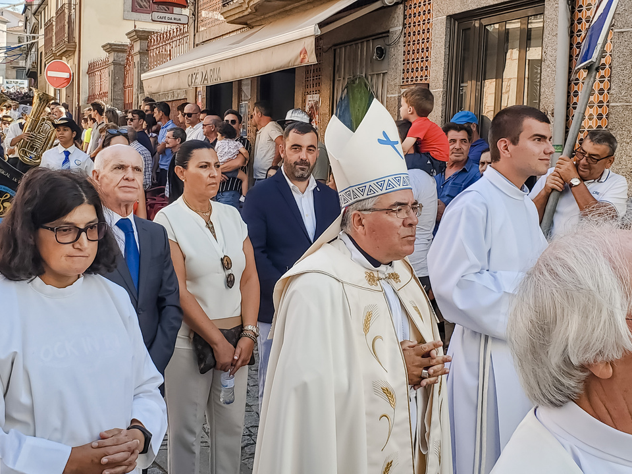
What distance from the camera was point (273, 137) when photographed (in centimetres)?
880

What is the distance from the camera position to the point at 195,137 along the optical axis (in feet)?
31.9

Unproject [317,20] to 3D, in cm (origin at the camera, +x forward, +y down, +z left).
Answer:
(923, -273, -2)

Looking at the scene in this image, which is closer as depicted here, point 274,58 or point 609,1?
point 609,1

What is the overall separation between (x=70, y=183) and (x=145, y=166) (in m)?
6.63

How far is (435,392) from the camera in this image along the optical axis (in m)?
2.88

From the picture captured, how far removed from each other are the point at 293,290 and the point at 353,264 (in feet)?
0.88

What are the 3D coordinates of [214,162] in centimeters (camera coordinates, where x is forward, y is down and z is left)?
(410, -42, 57)

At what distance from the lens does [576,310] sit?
5.49 ft

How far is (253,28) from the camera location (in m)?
13.9

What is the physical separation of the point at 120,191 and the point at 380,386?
64.9 inches

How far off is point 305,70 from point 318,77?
57 centimetres

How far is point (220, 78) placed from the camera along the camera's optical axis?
11020 mm

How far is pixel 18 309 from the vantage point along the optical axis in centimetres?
231

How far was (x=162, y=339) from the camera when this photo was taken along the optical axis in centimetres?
335

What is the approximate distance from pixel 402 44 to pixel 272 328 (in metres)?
7.49

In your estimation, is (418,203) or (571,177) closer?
(418,203)

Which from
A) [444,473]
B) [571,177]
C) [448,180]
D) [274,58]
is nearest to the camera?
[444,473]

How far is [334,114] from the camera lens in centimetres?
340

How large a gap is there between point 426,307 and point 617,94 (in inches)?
173

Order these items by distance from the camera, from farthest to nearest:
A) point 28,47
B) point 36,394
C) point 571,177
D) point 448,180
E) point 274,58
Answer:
point 28,47, point 274,58, point 448,180, point 571,177, point 36,394

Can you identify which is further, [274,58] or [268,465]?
[274,58]

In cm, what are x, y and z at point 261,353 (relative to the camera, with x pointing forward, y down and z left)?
(442, 70, 33)
